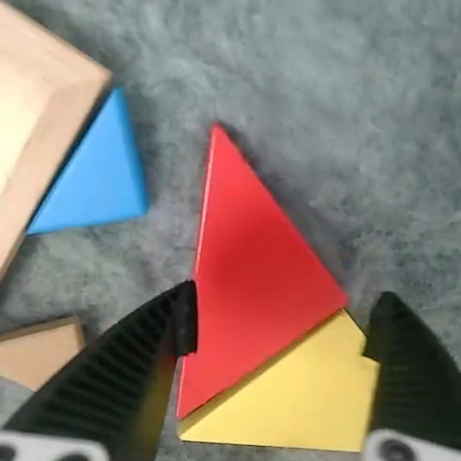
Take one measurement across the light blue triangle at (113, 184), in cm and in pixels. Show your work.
Real span: about 2.4 cm
Edge pixels: (68, 157), (147, 205)
Apparent span = sqrt((147 - 68)^2 + (205 - 157)^2) = 92 px
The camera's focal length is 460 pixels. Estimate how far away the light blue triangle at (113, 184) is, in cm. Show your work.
Depth = focal length * real span / apparent span = 460 * 2.4 / 92 = 12.0 cm
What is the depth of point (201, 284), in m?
0.136
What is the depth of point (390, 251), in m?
0.146
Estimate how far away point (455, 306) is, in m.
0.152
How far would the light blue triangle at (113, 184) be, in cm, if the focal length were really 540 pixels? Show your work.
Depth = focal length * real span / apparent span = 540 * 2.4 / 92 = 14.1 cm
